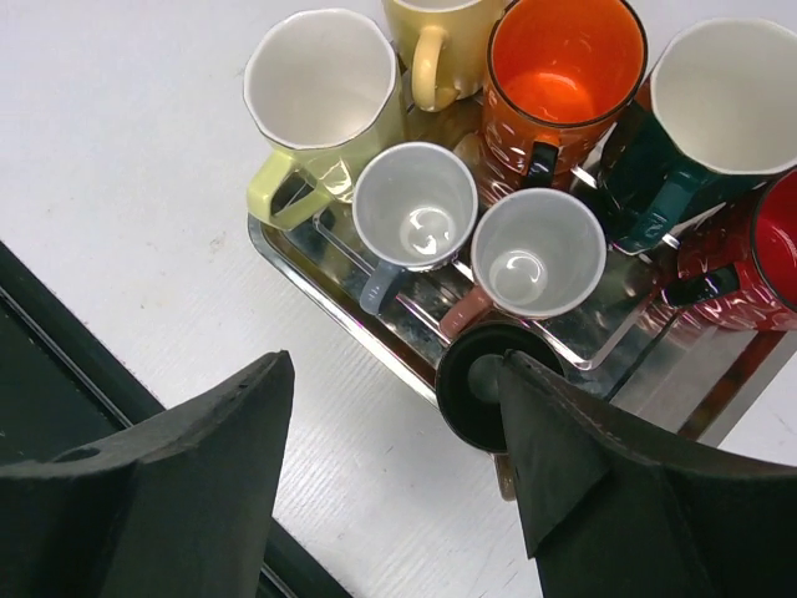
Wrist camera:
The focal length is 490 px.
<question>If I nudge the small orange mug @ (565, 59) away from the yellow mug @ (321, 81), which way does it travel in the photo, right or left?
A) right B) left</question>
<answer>A</answer>
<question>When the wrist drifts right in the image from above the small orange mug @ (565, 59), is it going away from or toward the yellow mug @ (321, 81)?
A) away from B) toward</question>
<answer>A</answer>
